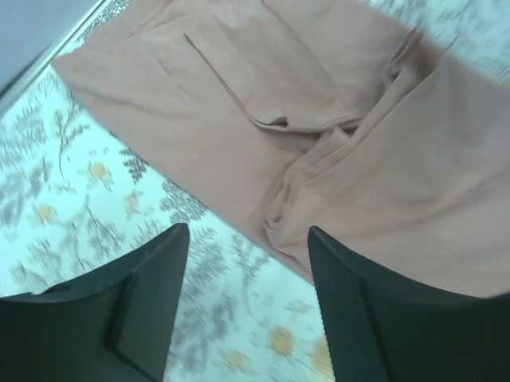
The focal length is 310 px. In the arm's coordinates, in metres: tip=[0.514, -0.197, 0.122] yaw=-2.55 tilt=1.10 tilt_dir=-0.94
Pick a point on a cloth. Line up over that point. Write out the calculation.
Cloth: pixel (333, 122)
Where the gripper would land: (257, 245)
Gap right in the picture ≈ 0.066 m
Gap up in the picture ≈ 0.105 m
Picture right, in the arm's axes = (cos(yaw), sin(yaw)) = (cos(-2.55), sin(-2.55)) = (-0.830, -0.558)
Picture up, in the arm's axes = (-sin(yaw), cos(yaw)) = (0.558, -0.830)
Move = gap right × picture right + gap up × picture up = 0.066 × (-0.830, -0.558) + 0.105 × (0.558, -0.830) = (0.004, -0.124) m
New position = tip + move = (0.514, -0.197) + (0.004, -0.124) = (0.518, -0.321) m
Length of the move = √(0.004² + (-0.124)²) = 0.124 m
Lined up already (within 0.02 m)? 0.124 ≥ 0.02, so no
